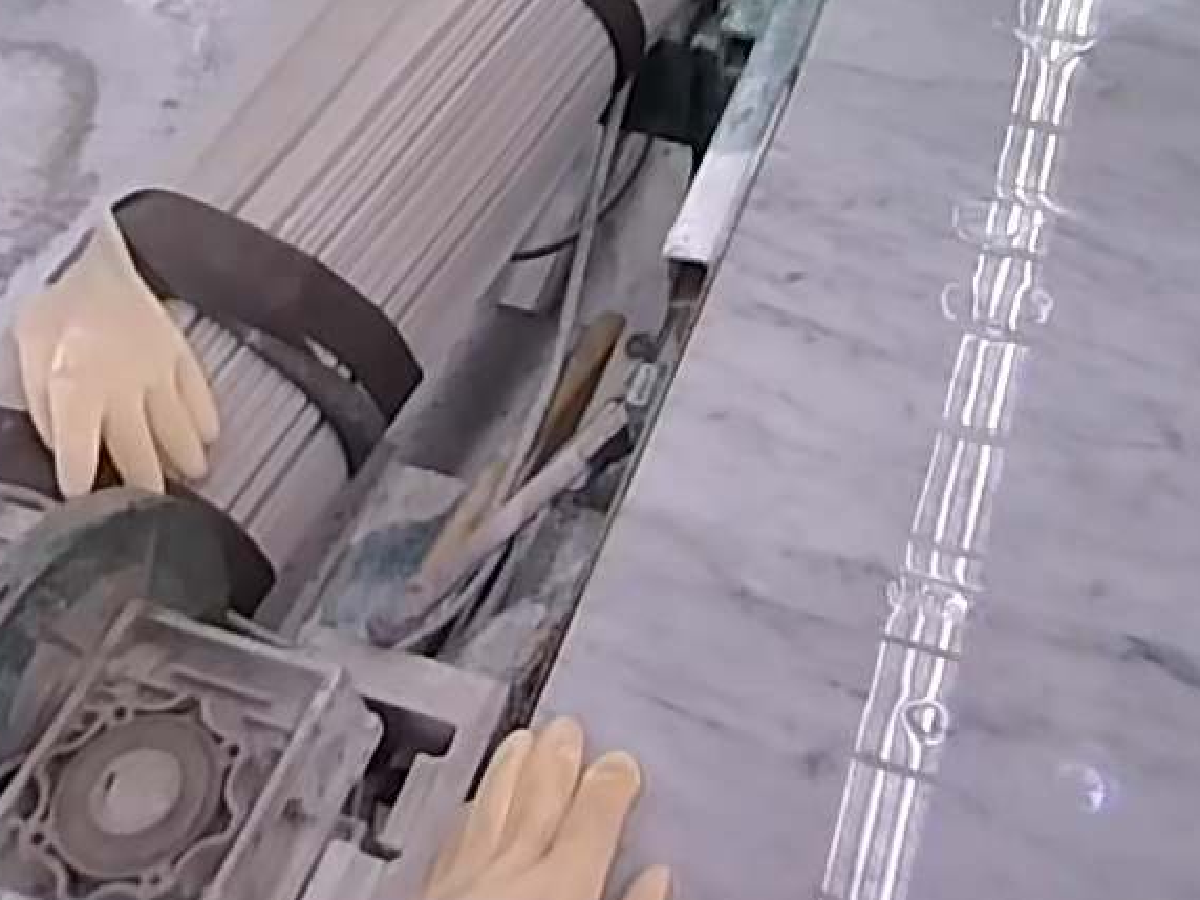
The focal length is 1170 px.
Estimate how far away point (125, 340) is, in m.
0.812
